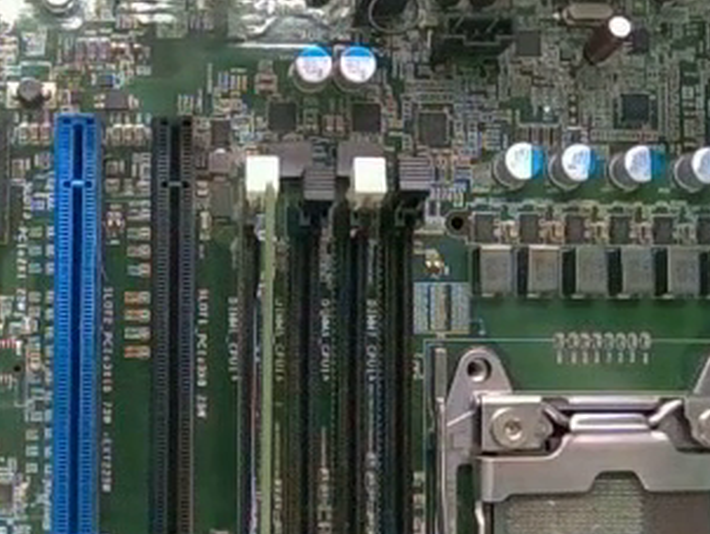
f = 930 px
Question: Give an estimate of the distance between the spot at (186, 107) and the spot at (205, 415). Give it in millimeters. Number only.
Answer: 69

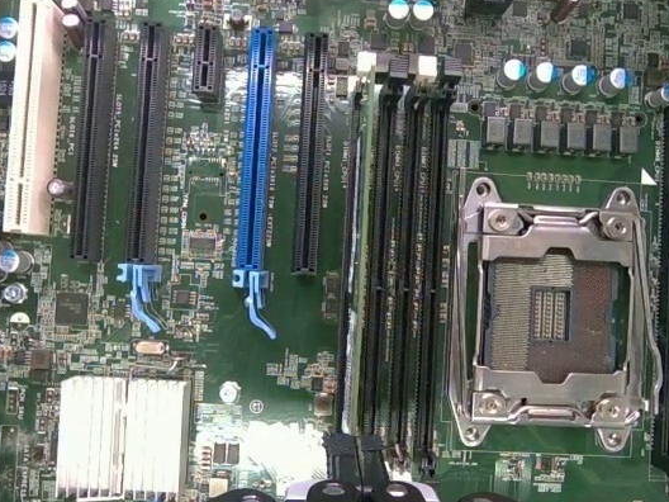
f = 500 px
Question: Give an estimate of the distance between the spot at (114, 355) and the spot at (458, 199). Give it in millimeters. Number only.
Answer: 145

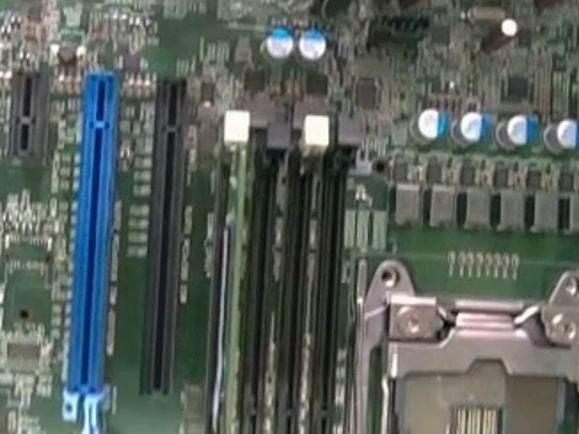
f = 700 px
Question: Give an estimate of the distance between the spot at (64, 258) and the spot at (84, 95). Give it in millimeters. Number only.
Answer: 48

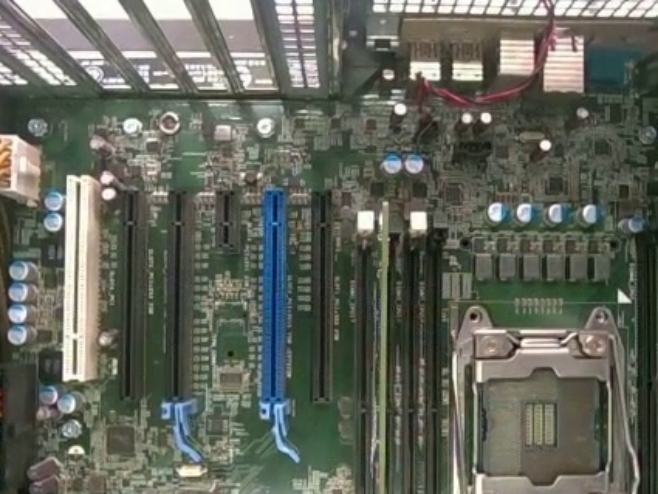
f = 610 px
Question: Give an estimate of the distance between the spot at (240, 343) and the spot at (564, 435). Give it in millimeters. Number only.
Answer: 148

